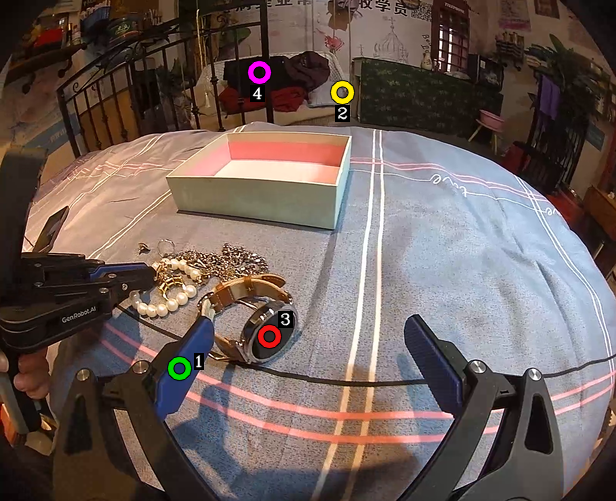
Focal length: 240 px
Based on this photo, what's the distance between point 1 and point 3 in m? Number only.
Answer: 0.06
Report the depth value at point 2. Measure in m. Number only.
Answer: 1.35
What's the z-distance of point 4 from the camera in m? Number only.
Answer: 1.33
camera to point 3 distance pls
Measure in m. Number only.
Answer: 0.13
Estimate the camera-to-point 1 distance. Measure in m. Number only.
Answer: 0.07
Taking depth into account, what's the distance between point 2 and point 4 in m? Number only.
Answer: 0.62
